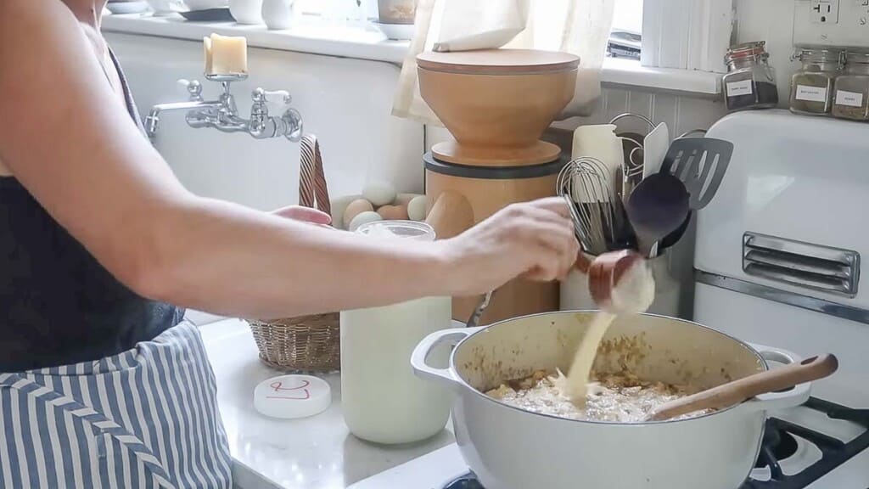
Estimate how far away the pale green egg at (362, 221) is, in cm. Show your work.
Edges: (348, 229), (380, 215)
True span: about 4.8 cm
Apparent span = sqrt((380 - 348)^2 + (229 - 215)^2) = 35 px
Focal length: about 980 px
Distance = focal length * true span / apparent span = 980 * 4.8 / 35 = 134.4 cm
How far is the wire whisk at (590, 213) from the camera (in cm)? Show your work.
Edges: (573, 159), (614, 251)
True span: about 11.0 cm
Apparent span = sqrt((614 - 573)^2 + (251 - 159)^2) = 101 px
Distance = focal length * true span / apparent span = 980 * 11.0 / 101 = 106.7 cm
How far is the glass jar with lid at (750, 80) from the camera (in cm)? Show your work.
Edges: (750, 42), (750, 109)
True span: about 7.2 cm
Apparent span = 109 - 42 = 67 px
Distance = focal length * true span / apparent span = 980 * 7.2 / 67 = 105.3 cm
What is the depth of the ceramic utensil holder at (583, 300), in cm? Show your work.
Edges: (559, 282), (680, 289)
True span: about 13.9 cm
Apparent span = sqrt((680 - 559)^2 + (289 - 282)^2) = 121 px
Distance = focal length * true span / apparent span = 980 * 13.9 / 121 = 112.6 cm
